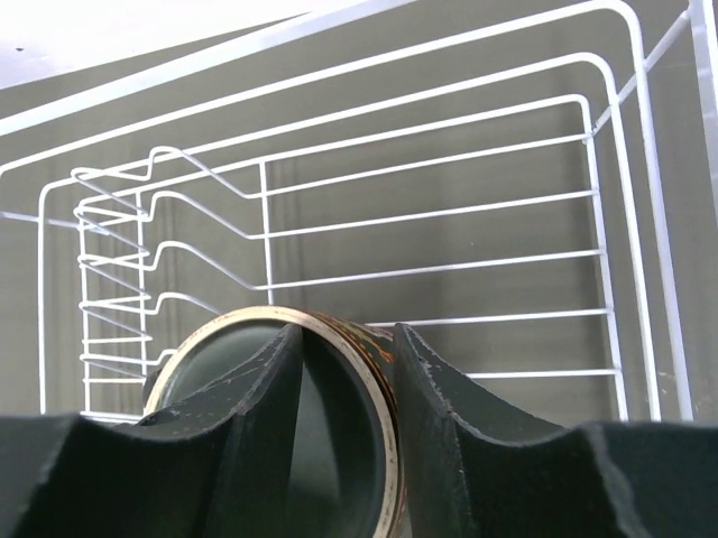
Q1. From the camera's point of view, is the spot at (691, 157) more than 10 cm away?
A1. yes

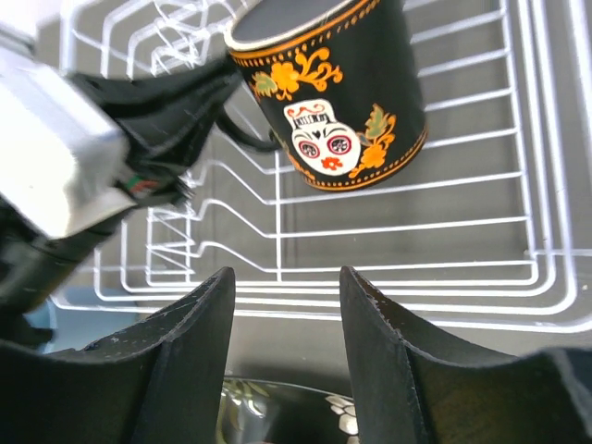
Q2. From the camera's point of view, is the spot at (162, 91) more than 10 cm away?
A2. yes

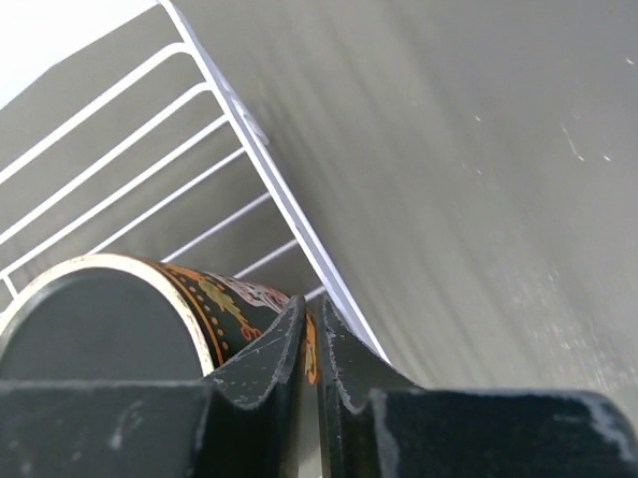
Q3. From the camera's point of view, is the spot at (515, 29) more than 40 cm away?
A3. no

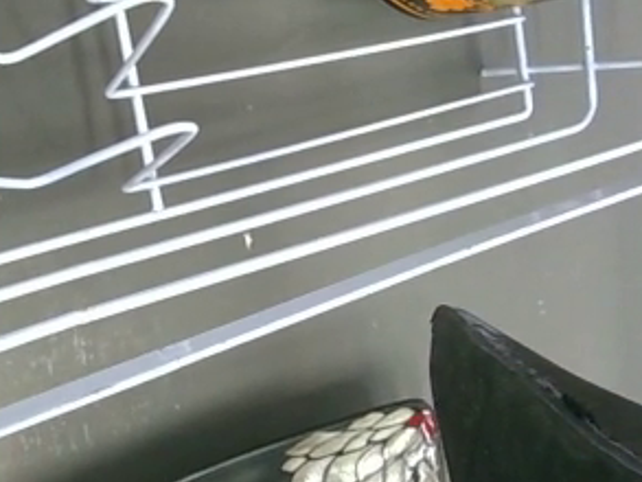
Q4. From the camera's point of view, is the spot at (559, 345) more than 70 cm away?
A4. no

